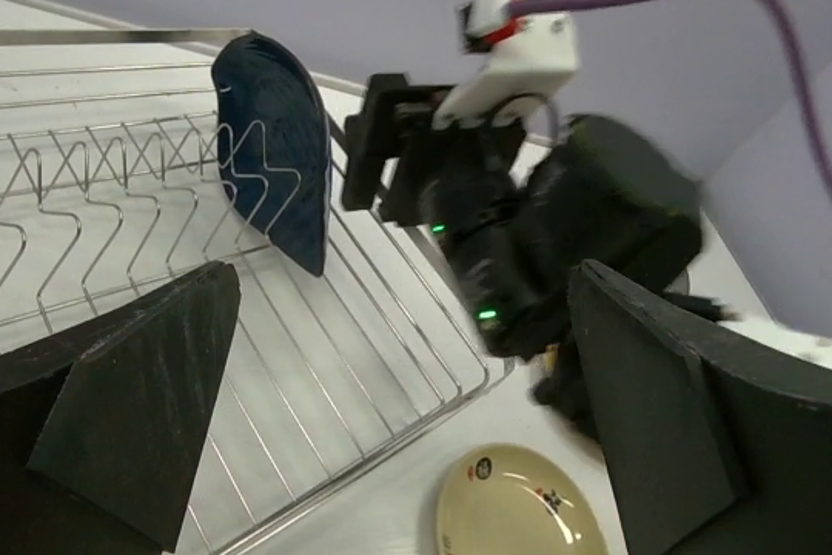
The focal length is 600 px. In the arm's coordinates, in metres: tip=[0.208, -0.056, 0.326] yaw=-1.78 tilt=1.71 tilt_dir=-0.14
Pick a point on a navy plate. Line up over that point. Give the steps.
Navy plate: at (262, 85)
Going straight down, the gripper lands: below the picture
Error right in the picture ≈ -0.055 m
Error up in the picture ≈ 0.338 m
Picture right, in the arm's axes = (cos(yaw), sin(yaw)) = (cos(-1.78), sin(-1.78)) = (-0.208, -0.978)
Picture up, in the arm's axes = (-sin(yaw), cos(yaw)) = (0.978, -0.208)
Move = error right × picture right + error up × picture up = -0.055 × (-0.208, -0.978) + 0.338 × (0.978, -0.208) = (0.342, -0.017) m
Goal = tip + move = (0.208, -0.056) + (0.342, -0.017) = (0.550, -0.073) m
Distance to move = √(0.342² + (-0.017)²) = 0.342 m
Lined up already (within 0.02 m)? 0.342 ≥ 0.02, so no
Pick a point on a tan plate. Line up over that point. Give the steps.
Tan plate: at (509, 509)
Going straight down, the gripper lands: below the picture
Error right in the picture ≈ 0.226 m
Error up in the picture ≈ 0.089 m
Picture right, in the arm's axes = (cos(yaw), sin(yaw)) = (cos(-1.78), sin(-1.78)) = (-0.208, -0.978)
Picture up, in the arm's axes = (-sin(yaw), cos(yaw)) = (0.978, -0.208)
Move = error right × picture right + error up × picture up = 0.226 × (-0.208, -0.978) + 0.089 × (0.978, -0.208) = (0.040, -0.240) m
Goal = tip + move = (0.208, -0.056) + (0.040, -0.240) = (0.248, -0.296) m
Distance to move = √(0.040² + (-0.240)²) = 0.243 m
Lined up already (within 0.02 m)? 0.243 ≥ 0.02, so no
